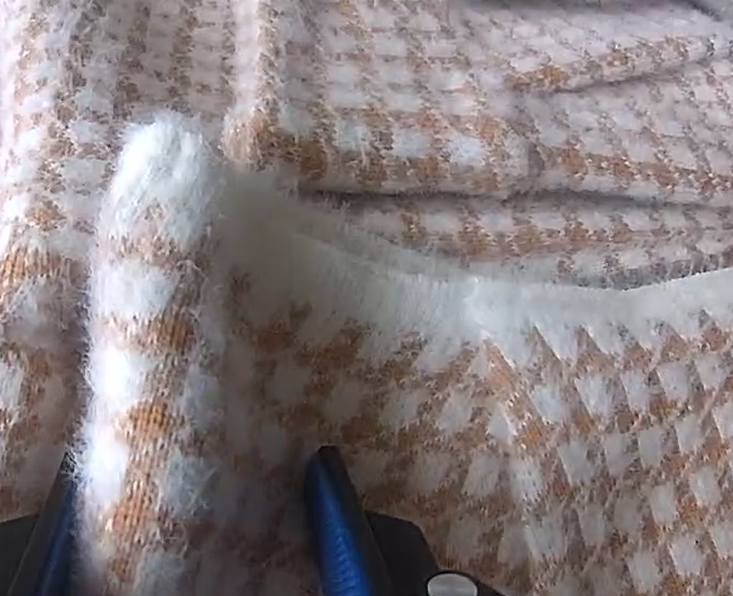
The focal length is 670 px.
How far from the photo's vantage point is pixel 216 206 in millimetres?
112

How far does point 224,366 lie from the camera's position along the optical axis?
0.108 m

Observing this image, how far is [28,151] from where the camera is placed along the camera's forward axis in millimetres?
128

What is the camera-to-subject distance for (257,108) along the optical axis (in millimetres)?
137

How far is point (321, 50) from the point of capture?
15.9 cm

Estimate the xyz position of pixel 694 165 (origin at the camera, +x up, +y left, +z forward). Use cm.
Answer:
(3.4, -9.0, 16.0)

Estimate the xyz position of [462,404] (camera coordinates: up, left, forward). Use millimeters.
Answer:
(-20, -19, 129)

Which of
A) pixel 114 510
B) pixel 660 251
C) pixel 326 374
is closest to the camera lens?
pixel 114 510

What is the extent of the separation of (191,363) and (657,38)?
172mm

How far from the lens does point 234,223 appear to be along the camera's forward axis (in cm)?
11.6

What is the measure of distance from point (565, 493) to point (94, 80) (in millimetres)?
135

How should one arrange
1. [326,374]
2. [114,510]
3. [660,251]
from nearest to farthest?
[114,510]
[326,374]
[660,251]

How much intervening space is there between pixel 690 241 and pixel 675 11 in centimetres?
9.1

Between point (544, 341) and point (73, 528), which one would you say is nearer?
point (73, 528)

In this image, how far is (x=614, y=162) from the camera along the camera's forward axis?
0.515 ft

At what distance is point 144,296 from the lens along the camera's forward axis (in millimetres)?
100

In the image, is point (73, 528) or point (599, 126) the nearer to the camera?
point (73, 528)

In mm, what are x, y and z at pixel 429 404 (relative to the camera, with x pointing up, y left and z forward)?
(-20, -13, 128)

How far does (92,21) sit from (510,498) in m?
0.148

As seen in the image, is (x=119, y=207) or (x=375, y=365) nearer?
(x=119, y=207)

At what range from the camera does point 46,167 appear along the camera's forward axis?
125mm

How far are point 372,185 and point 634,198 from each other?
0.073 meters

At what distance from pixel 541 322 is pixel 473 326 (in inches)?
0.60
